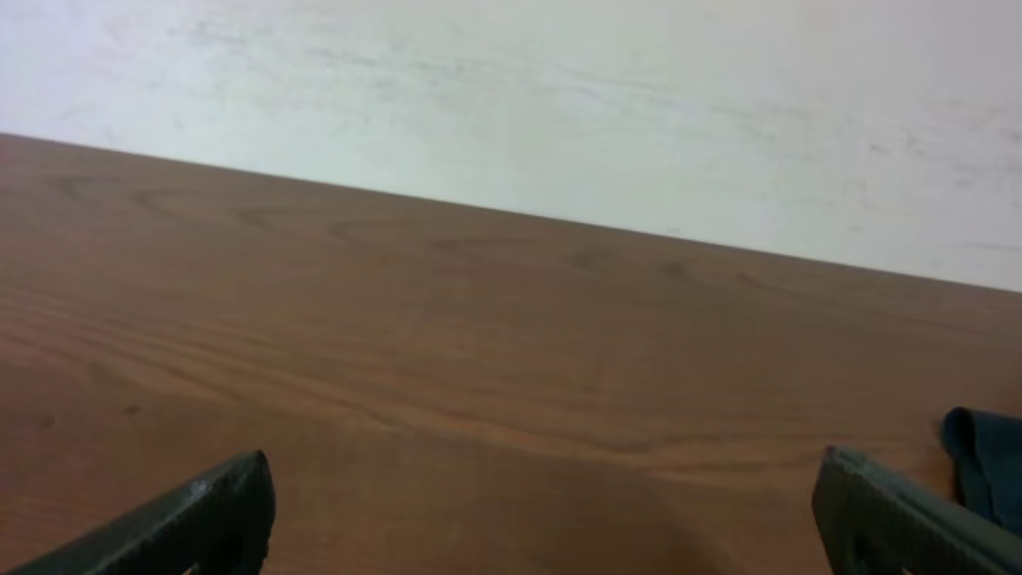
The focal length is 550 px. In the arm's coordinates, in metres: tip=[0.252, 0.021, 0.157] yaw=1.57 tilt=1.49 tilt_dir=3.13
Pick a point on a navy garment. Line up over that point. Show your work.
Navy garment: at (1017, 456)
Spot straight below the gripper: below the image
Offset right in the image ≈ 0.308 m
Offset up in the image ≈ 0.179 m
Image right, in the arm's axes = (cos(yaw), sin(yaw)) = (cos(1.57), sin(1.57)) = (0.001, 1.000)
Image up, in the arm's axes = (-sin(yaw), cos(yaw)) = (-1.000, 0.001)
Move = offset right × image right + offset up × image up = 0.308 × (0.001, 1.000) + 0.179 × (-1.000, 0.001) = (-0.179, 0.308) m
New position = tip + move = (0.252, 0.021) + (-0.179, 0.308) = (0.073, 0.329) m
Distance to move = √((-0.179)² + 0.308²) = 0.356 m
Lined up before moving (within 0.02 m)? 0.356 ≥ 0.02, so no
